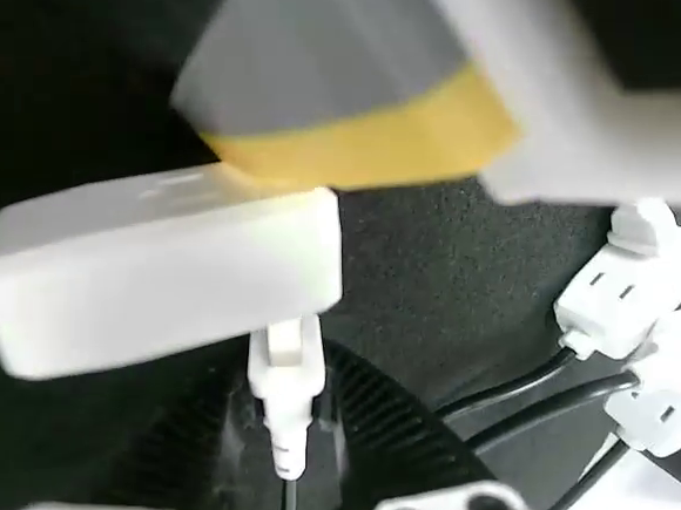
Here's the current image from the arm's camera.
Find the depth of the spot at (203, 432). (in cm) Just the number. 9.2
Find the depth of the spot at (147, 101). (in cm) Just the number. 9.1
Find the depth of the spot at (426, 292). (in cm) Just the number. 17.5
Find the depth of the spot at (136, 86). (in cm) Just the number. 8.9
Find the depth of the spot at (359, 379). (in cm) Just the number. 10.7
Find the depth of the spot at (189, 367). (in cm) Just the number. 12.7
